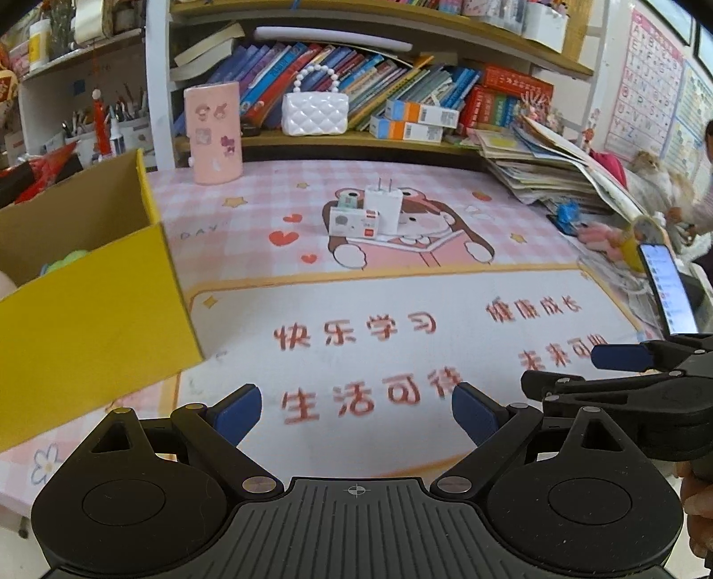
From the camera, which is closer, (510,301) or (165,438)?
(165,438)

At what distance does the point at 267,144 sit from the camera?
558mm

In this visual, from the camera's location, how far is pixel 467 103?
62.3 cm

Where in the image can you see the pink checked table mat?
(401, 285)

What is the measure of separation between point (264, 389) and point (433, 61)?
2.448 ft

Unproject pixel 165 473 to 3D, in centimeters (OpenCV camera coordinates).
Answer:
(-4.2, 3.7, 5.7)

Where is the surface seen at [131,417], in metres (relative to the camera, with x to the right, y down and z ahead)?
(-0.067, 0.033, 0.078)

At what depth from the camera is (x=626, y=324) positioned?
31.8cm

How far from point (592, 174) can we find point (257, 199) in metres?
0.546

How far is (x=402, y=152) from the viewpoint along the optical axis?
62.6 centimetres

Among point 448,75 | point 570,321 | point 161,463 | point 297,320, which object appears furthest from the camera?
point 448,75

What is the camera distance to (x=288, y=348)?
0.823 ft

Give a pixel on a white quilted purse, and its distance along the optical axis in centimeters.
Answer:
(315,114), 54.0 centimeters

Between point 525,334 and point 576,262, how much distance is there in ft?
0.726

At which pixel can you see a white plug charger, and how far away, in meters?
[384, 209], 0.374 meters

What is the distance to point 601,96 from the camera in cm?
52.4

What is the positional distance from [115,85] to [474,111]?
0.923 m

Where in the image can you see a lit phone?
(669,290)

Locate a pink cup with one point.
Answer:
(214,134)

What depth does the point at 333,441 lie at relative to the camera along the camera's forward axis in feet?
0.655

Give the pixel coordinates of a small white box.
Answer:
[354,223]

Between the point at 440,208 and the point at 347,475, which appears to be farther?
the point at 440,208

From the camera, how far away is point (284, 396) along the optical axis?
220 millimetres
